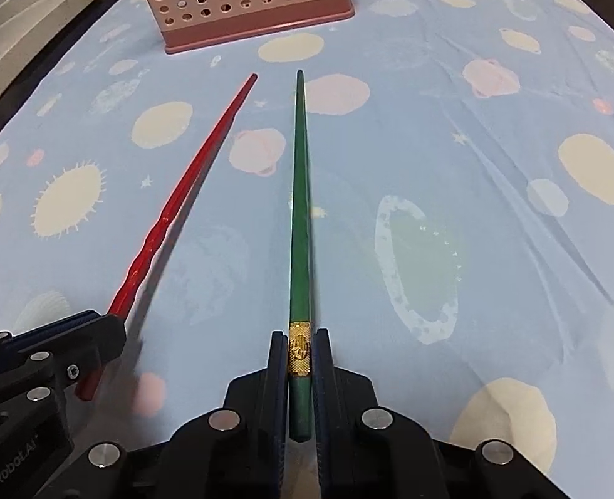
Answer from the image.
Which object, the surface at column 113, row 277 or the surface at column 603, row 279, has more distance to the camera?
The surface at column 113, row 277
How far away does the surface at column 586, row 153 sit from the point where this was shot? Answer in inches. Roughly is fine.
Roughly 7 in
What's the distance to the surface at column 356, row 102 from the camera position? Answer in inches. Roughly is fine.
Roughly 9 in
